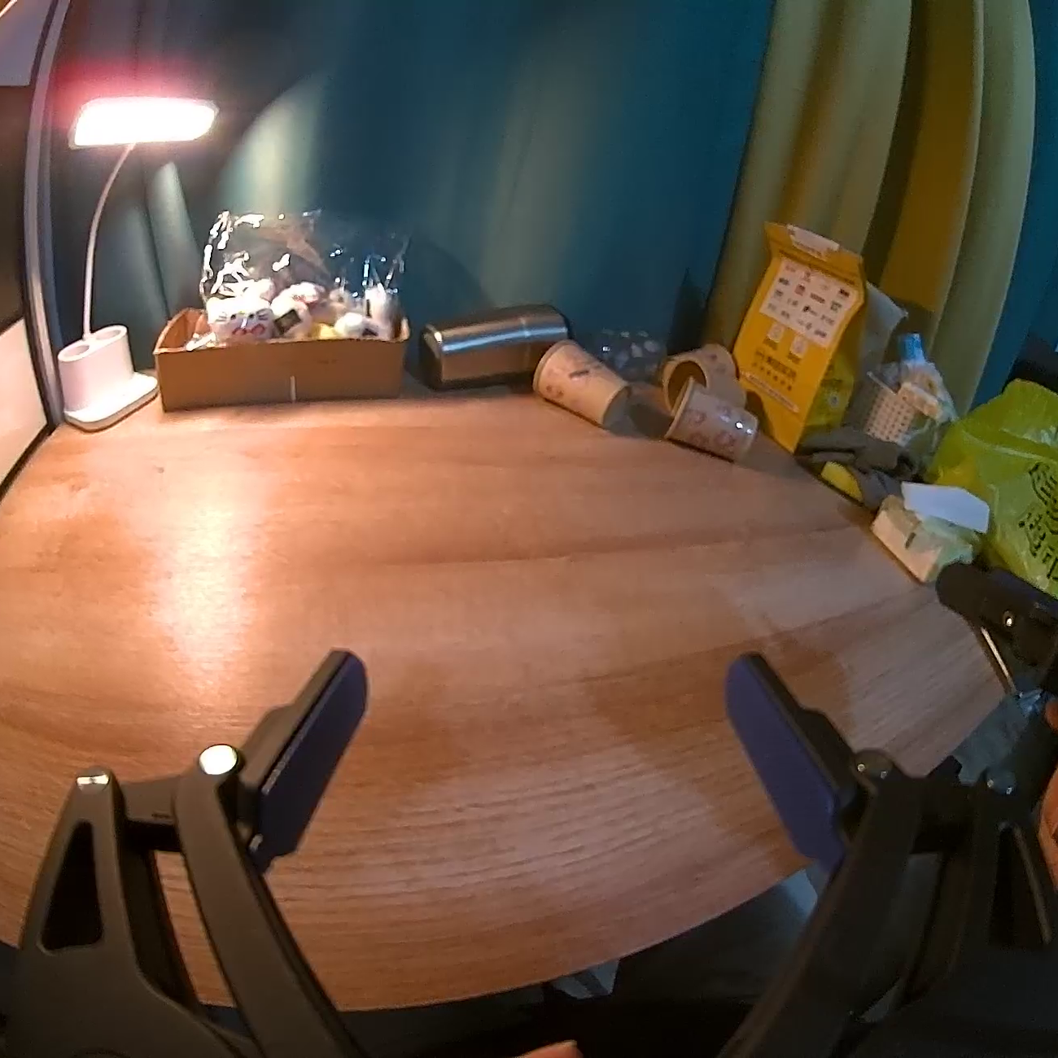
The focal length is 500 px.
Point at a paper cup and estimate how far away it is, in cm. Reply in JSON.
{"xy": [574, 380], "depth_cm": 47.9}
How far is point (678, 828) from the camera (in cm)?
20.2
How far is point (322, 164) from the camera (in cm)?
36.7
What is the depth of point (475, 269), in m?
0.539
